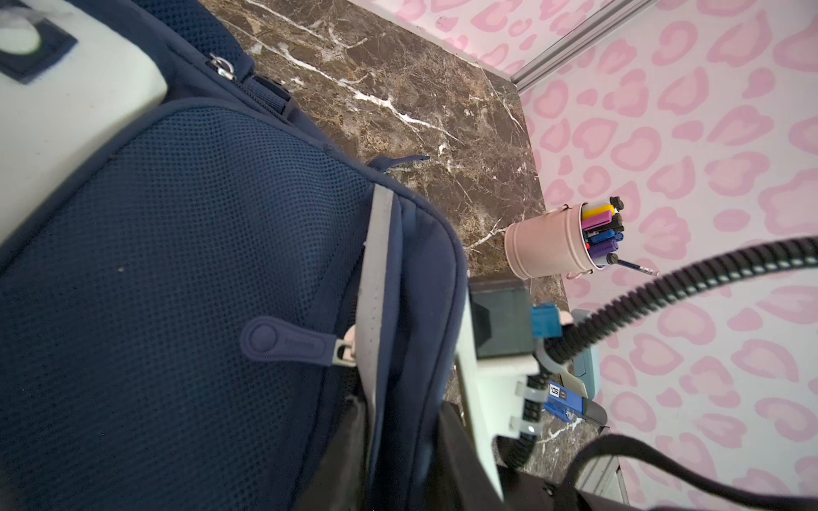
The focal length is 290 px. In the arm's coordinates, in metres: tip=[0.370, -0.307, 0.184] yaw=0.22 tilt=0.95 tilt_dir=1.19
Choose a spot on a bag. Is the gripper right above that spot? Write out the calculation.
Bag: at (203, 233)
Where the gripper would land: (395, 420)
Gap right in the image: about -0.057 m
Gap up in the image: about 0.067 m
Image right, in the arm's axes = (cos(yaw), sin(yaw)) = (cos(0.22), sin(0.22)) = (0.976, 0.218)
Image up, in the arm's axes = (-sin(yaw), cos(yaw)) = (-0.218, 0.976)
Move = gap right * image right + gap up * image up = -0.057 * (0.976, 0.218) + 0.067 * (-0.218, 0.976) = (-0.070, 0.053) m
Target = tip + move = (0.370, -0.307) + (-0.070, 0.053) = (0.300, -0.254) m
Distance to move = sqrt((-0.070)^2 + 0.053^2) = 0.088 m
Lined up (within 0.02 m)? 0.088 >= 0.02, so no
